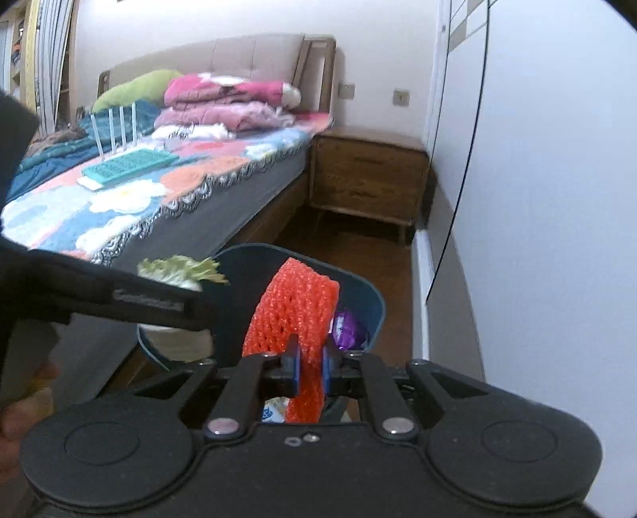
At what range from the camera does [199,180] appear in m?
0.542

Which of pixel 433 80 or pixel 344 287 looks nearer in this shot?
pixel 344 287

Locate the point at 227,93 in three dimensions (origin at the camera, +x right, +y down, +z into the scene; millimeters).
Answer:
(-302, -609, 845)

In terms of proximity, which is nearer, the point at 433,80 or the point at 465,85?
the point at 465,85

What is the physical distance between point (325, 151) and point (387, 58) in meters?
0.646

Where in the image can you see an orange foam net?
[295, 311]

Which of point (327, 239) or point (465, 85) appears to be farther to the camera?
point (327, 239)

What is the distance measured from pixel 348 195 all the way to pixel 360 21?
94.2cm

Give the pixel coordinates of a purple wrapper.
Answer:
[348, 329]

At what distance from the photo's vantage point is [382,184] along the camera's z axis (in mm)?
1174

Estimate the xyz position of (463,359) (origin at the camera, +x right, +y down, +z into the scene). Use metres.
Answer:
(0.253, 0.151, 0.447)

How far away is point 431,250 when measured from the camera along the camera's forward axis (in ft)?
3.316

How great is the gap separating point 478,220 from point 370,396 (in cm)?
54.9

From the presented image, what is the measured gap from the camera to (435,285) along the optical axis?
79.8 cm

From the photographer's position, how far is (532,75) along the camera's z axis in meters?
0.262

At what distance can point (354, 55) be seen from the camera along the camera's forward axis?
119.2cm

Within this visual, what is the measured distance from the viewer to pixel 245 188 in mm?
711

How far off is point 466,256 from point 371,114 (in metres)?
1.112

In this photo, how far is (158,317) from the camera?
0.107 m
